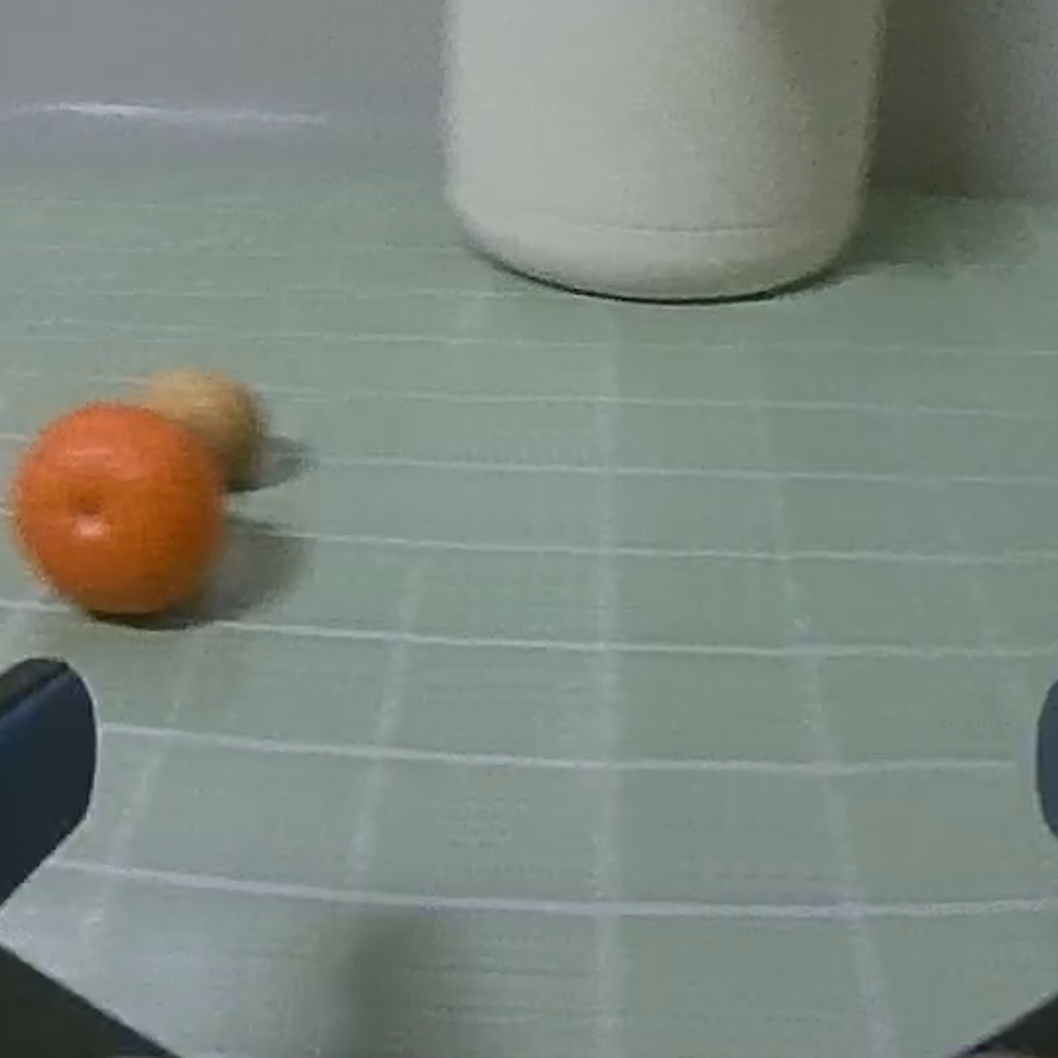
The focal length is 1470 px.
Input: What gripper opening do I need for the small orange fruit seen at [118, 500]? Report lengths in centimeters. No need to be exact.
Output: 4 cm.
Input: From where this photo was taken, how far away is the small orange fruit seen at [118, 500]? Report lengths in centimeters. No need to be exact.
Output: 26 cm.
